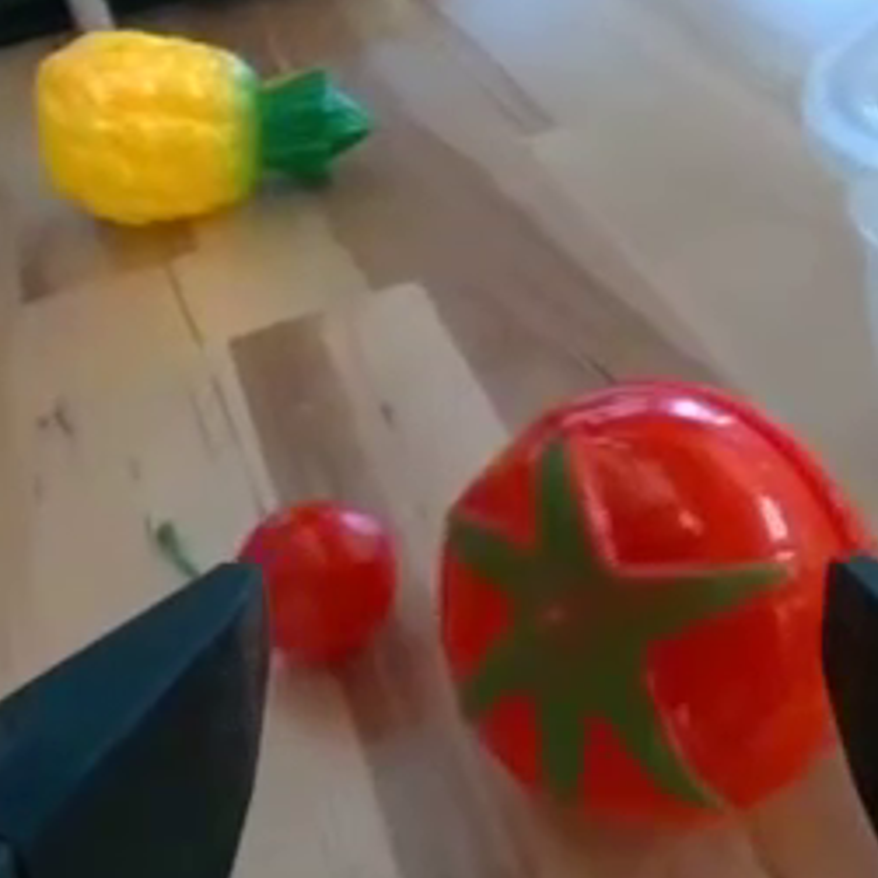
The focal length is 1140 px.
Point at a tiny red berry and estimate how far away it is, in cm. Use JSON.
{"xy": [330, 575], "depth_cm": 16.5}
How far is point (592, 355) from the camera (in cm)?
22.6
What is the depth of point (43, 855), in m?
0.060
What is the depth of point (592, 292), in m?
0.243
